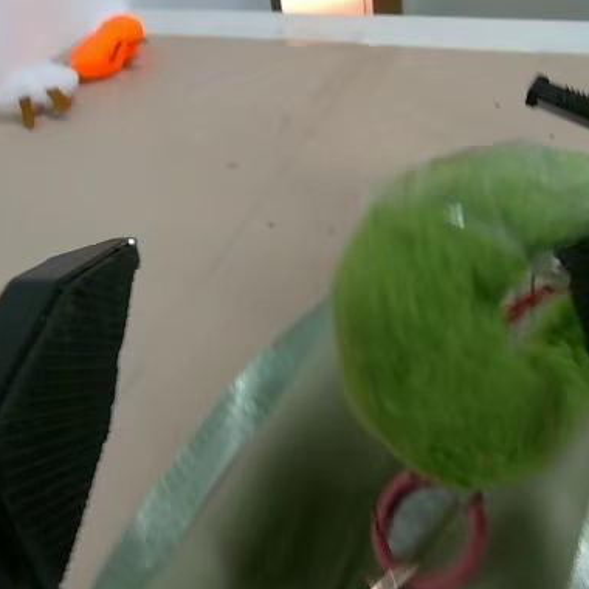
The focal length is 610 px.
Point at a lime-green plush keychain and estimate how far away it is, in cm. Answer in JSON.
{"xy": [471, 397], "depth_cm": 10.3}
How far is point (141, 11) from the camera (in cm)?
83.6
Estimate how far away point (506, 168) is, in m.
0.104
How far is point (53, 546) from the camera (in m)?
0.067
